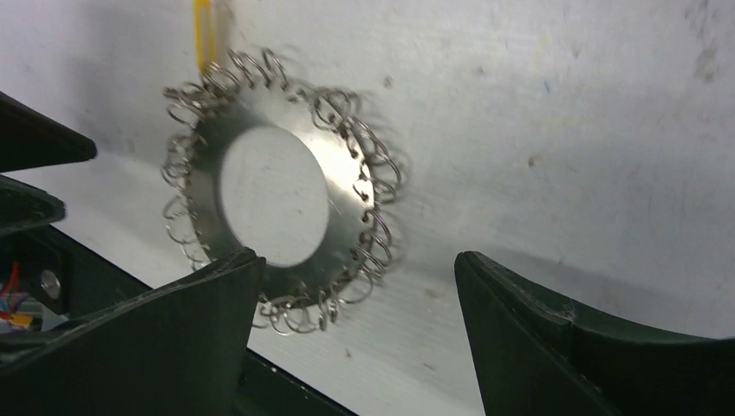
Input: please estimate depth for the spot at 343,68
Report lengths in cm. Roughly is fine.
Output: about 19 centimeters
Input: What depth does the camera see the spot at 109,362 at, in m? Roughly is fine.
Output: about 0.06 meters
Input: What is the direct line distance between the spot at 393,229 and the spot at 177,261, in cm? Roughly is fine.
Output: about 18 centimeters
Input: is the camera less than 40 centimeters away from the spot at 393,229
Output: yes
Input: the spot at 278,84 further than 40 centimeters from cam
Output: no
